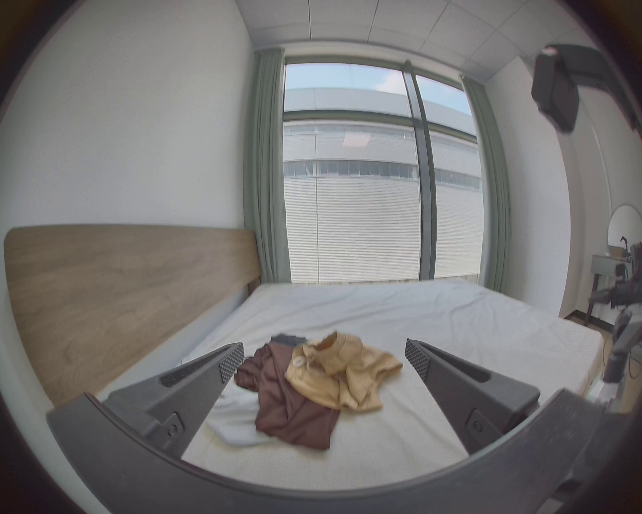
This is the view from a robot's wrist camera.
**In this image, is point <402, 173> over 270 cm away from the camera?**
No

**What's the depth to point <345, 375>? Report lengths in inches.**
17 in

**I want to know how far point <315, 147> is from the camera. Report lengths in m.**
1.50 m

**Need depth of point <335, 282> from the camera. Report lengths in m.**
1.64 m

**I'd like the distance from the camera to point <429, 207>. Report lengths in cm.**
147 cm

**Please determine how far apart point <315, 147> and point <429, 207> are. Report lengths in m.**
1.25 m

